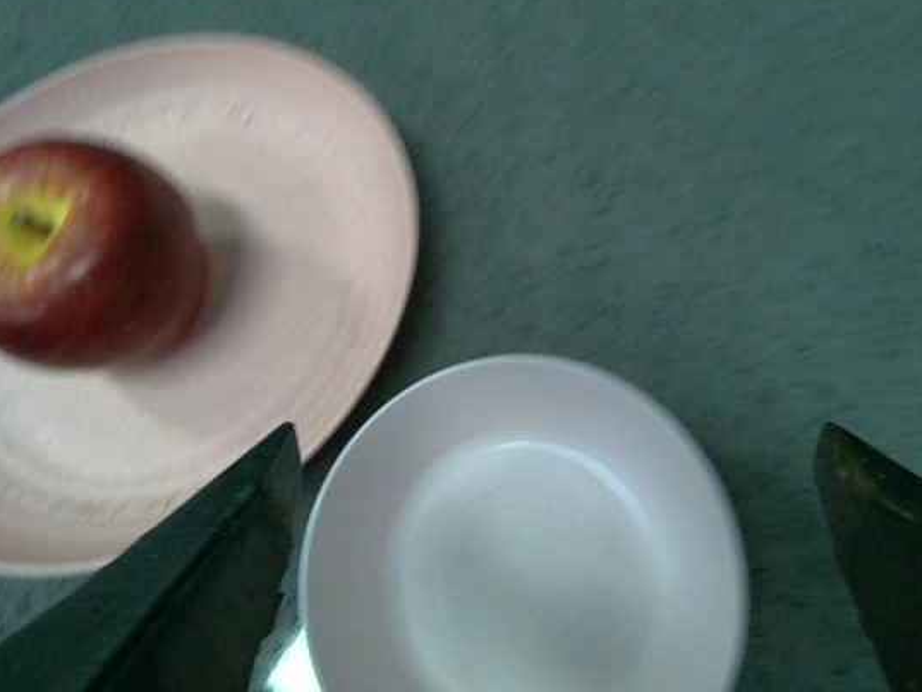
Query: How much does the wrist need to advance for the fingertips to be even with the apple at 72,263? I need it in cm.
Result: 10.7
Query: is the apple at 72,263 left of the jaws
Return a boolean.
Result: true
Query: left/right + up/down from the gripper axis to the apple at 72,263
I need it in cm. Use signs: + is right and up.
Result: -13.5, -2.7
